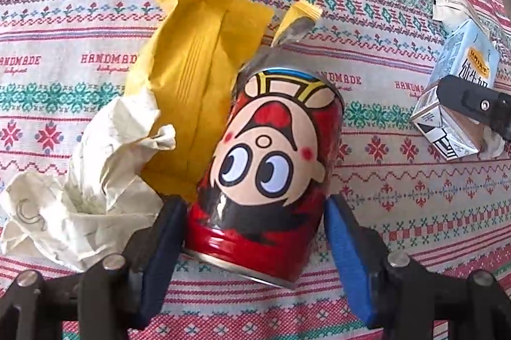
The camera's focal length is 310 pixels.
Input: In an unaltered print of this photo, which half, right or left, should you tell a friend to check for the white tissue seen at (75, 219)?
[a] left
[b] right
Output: [a]
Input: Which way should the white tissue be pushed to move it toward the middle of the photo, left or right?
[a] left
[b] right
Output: [b]
